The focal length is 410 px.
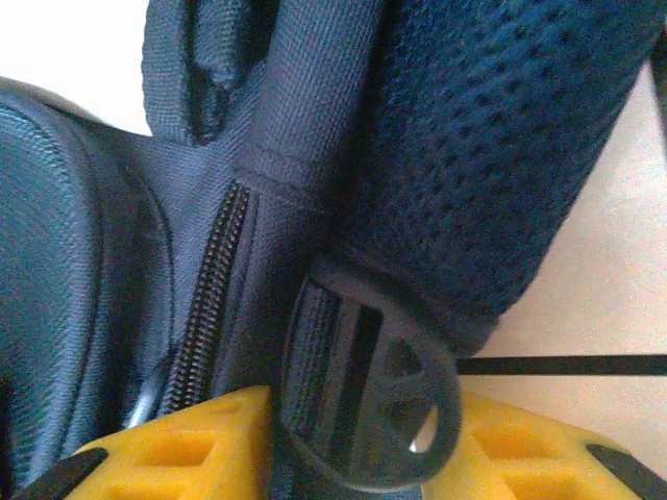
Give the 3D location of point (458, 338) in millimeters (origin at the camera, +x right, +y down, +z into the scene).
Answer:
(20, 14, 67)

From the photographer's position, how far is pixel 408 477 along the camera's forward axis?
0.209 ft

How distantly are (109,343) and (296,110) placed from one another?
3.09 inches

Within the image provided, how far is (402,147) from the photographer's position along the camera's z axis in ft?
0.222

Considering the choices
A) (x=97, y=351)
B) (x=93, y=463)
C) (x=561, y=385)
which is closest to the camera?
(x=93, y=463)

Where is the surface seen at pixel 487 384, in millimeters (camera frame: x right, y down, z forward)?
(35, 29, 92)

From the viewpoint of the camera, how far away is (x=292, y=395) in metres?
0.076

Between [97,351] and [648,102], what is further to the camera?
[97,351]

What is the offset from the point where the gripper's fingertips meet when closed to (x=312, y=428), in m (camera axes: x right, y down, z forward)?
(-0.006, -0.003, -0.019)

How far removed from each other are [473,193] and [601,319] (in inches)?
1.74

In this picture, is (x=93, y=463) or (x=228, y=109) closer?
(x=93, y=463)

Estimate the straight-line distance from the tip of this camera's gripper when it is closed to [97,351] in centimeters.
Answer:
6.5

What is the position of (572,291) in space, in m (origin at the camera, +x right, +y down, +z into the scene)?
(0.049, 0.007, 0.083)

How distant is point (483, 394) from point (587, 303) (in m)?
0.030

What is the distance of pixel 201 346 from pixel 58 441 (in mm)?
58

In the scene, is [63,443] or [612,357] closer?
[612,357]

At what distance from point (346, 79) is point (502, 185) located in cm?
3.1

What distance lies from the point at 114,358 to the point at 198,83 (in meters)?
0.072

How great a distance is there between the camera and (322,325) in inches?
2.83

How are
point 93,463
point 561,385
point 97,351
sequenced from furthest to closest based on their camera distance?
point 97,351
point 561,385
point 93,463

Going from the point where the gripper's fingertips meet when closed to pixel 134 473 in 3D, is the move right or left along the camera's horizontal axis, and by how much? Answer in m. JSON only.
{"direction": "left", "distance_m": 0.031}

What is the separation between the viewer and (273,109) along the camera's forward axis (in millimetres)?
71

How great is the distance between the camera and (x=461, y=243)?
63 millimetres

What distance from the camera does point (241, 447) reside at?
67 mm

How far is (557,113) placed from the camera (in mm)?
56

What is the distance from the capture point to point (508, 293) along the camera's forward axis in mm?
65
